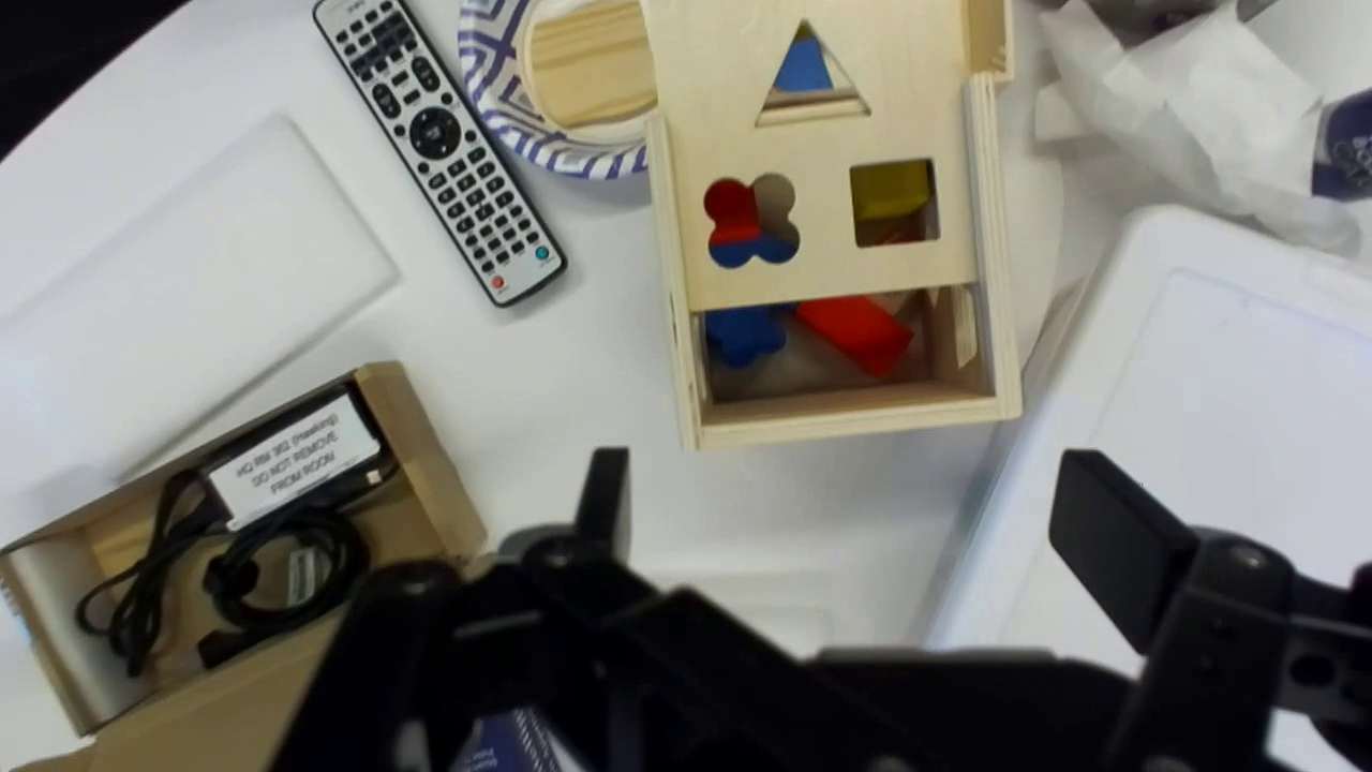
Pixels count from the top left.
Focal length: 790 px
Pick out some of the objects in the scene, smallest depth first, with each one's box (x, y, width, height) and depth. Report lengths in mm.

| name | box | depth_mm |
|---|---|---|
| crumpled white tissue | [1042, 0, 319, 257] | 360 |
| red wooden block | [795, 296, 118, 82] | 391 |
| patterned paper plate | [458, 0, 189, 180] | 427 |
| cardboard box | [0, 362, 486, 410] | 442 |
| remote control | [314, 0, 253, 307] | 444 |
| wooden block | [530, 0, 127, 128] | 444 |

